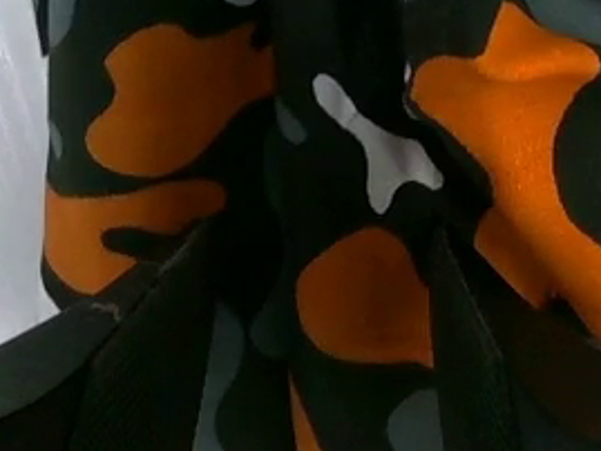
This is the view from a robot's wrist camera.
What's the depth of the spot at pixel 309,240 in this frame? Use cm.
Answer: ~13.7 cm.
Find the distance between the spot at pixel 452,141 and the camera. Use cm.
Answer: ~11.5 cm.
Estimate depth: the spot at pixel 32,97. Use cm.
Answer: ~15.9 cm.
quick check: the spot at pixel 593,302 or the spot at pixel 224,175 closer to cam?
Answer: The spot at pixel 593,302.
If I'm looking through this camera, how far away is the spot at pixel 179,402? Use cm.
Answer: ~12.2 cm.
